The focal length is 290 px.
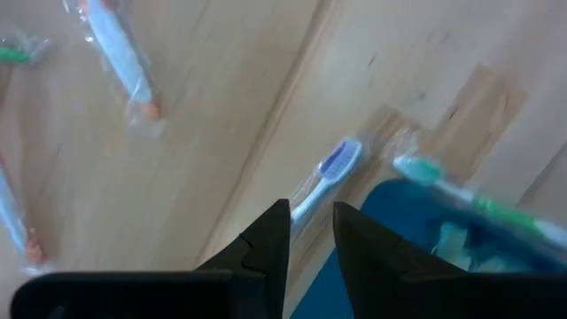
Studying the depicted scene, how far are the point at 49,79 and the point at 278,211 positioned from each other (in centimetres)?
16.1

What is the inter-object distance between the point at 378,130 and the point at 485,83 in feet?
0.24

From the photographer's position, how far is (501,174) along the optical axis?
197 mm

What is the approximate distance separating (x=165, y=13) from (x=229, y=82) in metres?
0.05

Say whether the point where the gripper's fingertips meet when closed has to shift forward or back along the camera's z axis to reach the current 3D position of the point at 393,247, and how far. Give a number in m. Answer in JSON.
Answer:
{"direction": "back", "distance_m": 0.040}

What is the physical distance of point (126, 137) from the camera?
0.571 ft

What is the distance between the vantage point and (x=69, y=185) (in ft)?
0.59

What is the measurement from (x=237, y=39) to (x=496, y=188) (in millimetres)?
200

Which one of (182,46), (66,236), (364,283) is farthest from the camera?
(66,236)

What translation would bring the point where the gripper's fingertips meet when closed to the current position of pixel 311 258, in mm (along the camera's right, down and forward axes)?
(8, 51, 98)

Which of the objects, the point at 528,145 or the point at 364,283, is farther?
the point at 528,145

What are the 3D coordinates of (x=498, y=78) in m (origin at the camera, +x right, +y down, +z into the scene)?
(0.132, -0.052, 0.177)

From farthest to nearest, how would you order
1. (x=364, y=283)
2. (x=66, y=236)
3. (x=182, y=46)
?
(x=66, y=236) → (x=182, y=46) → (x=364, y=283)

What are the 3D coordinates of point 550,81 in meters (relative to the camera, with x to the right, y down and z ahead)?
(0.167, -0.051, 0.179)

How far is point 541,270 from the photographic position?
21.8 cm

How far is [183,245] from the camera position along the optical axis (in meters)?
0.20

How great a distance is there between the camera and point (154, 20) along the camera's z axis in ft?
0.51

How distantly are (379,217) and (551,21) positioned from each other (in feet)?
0.51

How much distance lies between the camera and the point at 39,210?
7.28 inches

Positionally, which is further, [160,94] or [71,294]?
[160,94]

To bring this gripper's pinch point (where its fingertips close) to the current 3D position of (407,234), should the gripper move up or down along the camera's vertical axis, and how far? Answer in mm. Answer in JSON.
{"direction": "down", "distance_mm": 32}

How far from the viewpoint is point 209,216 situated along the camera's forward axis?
193mm

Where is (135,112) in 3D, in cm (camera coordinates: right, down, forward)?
(-9.0, -2.9, 16.9)

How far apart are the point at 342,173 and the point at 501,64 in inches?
4.66

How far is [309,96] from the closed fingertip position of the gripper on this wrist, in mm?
87

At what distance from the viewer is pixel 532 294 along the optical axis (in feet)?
0.12
